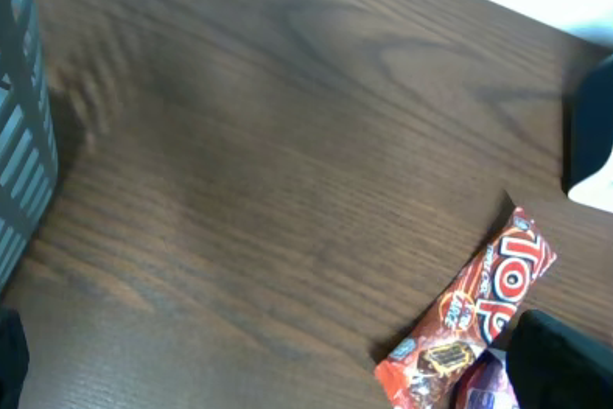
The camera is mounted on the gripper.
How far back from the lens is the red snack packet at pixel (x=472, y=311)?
Approximately 34.7cm.
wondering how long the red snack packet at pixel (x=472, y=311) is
close to 16.2cm
